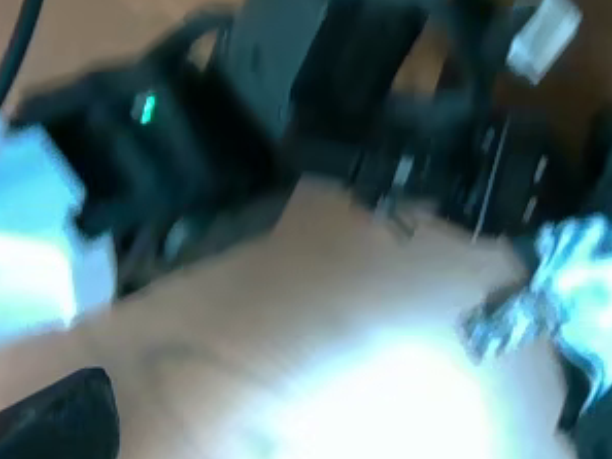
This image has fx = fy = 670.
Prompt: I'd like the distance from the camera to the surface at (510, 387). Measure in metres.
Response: About 0.404 metres.

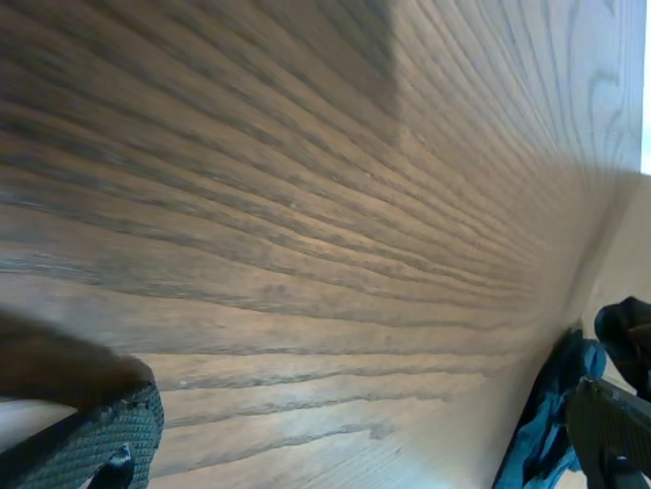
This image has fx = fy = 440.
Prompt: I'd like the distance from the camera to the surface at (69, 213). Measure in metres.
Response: About 0.075 metres.

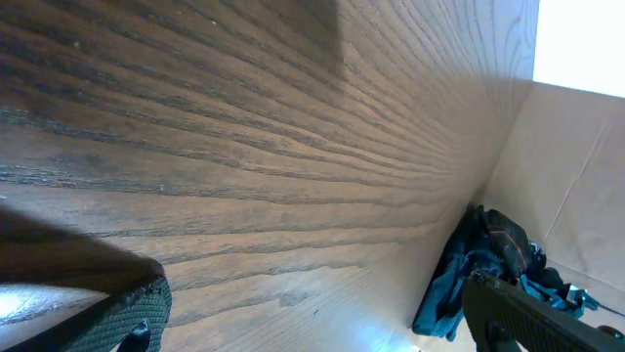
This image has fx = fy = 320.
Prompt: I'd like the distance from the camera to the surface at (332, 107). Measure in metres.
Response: About 0.135 metres.

